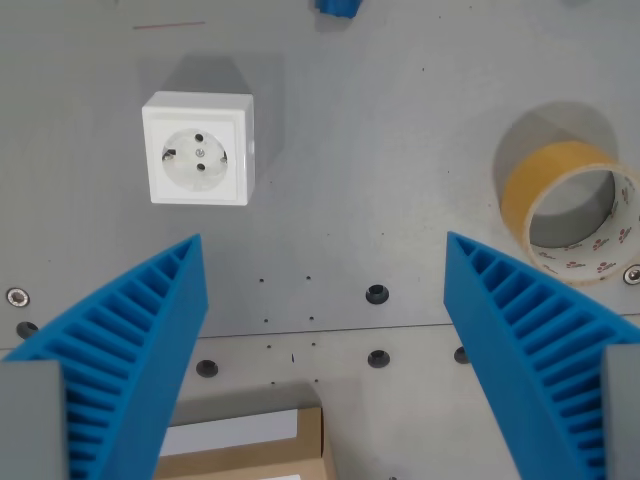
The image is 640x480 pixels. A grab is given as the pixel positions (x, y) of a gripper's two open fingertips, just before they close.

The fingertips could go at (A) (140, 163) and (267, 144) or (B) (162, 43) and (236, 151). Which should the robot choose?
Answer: A

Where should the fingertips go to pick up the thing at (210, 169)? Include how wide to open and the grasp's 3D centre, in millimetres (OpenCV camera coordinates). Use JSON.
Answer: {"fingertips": [[138, 143], [266, 148]], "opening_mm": 83, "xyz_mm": [-79, -66, 398]}

